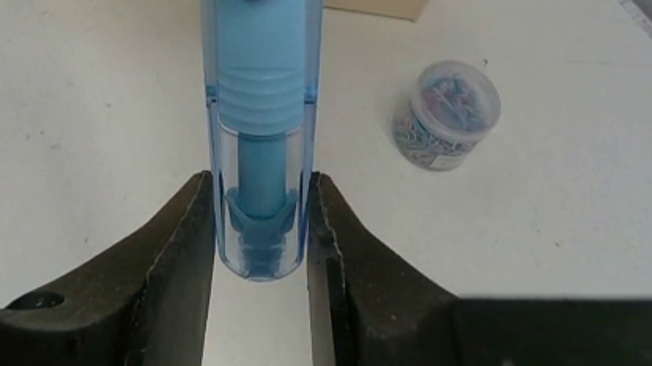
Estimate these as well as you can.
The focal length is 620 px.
The distance separating the blue marker at (262, 38) from the fingertips is 4 cm.
